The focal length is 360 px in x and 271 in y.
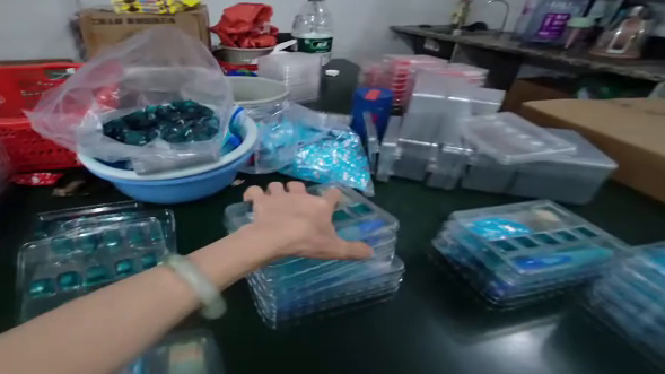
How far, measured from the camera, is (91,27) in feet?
3.110

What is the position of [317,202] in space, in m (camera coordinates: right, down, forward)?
(-0.017, 0.017, 0.347)

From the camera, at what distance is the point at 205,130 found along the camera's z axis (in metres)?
0.507

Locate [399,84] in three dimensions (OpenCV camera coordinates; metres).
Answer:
(0.157, -0.327, 0.848)

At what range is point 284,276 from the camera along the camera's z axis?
1.135ft

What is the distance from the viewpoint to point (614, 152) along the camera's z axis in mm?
719

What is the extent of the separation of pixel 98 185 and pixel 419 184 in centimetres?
56.5

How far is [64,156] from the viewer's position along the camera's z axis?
1.970ft

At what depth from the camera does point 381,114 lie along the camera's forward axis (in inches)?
28.20

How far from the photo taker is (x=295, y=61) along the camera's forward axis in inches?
35.89

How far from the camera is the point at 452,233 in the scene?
0.476 metres

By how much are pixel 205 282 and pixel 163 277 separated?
28 mm

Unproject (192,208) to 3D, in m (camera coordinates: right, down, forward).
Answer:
(-0.254, 0.051, 0.634)

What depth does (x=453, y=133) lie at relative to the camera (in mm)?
596
